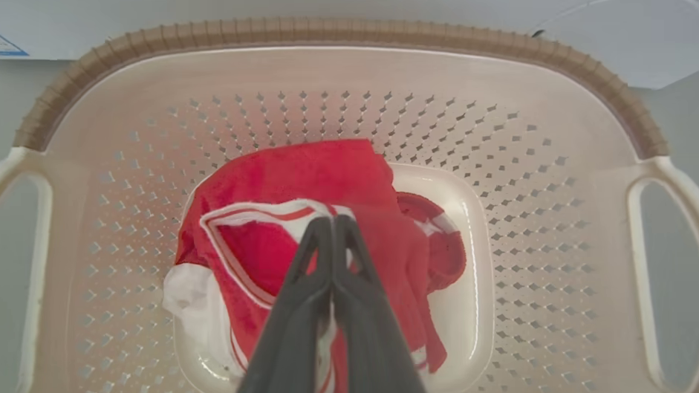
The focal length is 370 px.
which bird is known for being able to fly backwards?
The hummingbird
Give the depth of the point at column 313, row 178 relative to the camera. (in centimeters) Return JSON.
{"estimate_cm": 24.8}
What distance separates the surface at column 573, row 95 from the camera? (in centimeters) Return JSON.
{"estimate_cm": 19.8}
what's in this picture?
A gripper reaches down into a pale basket with some red and white fabric lying at the bottom.
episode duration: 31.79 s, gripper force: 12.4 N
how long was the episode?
The episode lasted 31.79 s.
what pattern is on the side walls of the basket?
Rows of small holes
